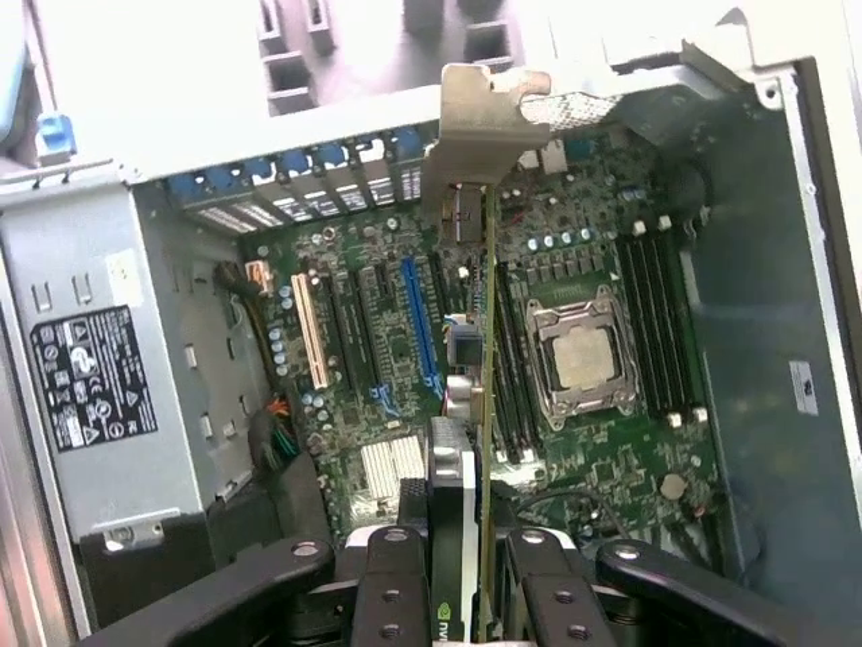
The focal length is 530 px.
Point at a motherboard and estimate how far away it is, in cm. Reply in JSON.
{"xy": [600, 410], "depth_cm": 41.2}
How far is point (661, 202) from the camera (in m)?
0.407
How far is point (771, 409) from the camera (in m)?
0.335
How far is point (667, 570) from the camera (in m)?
0.092
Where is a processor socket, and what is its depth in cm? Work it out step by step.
Location: (582, 357)
Edges: (571, 304), (591, 410)
Size in the image = √((591 - 571)² + (410 - 304)²) = 108 px
Actual size ≈ 8.3 cm
Depth = focal length · actual size / size in the image = 530 · 8.3 / 108 = 40.7 cm
